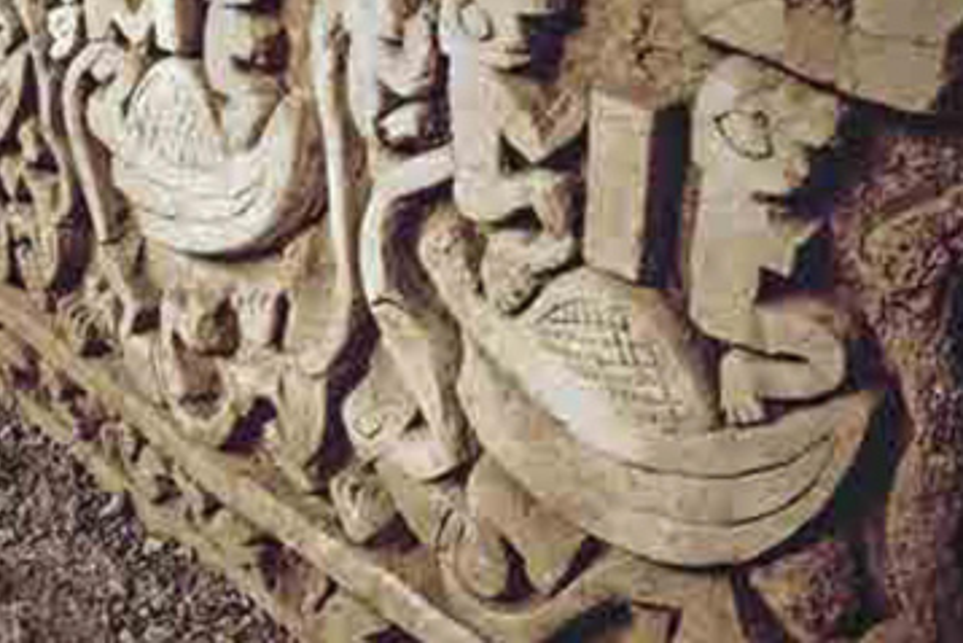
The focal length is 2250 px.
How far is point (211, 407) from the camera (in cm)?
282.7
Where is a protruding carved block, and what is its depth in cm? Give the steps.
Location: (633, 181)
Edges: (630, 281), (636, 90)
Size in pixels = sqrt((636 - 630)**2 + (281 - 90)**2) = 191 px
True size ~ 17.8 cm
Distance = focal length * true size / size in pixels = 2250 * 17.8 / 191 = 209.7 cm
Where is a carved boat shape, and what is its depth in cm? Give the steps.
Location: (641, 421)
Edges: (431, 275), (819, 512)
Size in pixels = sqrt((819 - 431)**2 + (512 - 275)**2) = 455 px
True size ~ 43.4 cm
Distance = focal length * true size / size in pixels = 2250 * 43.4 / 455 = 214.6 cm
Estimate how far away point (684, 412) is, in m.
2.113
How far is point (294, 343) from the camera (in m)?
2.615
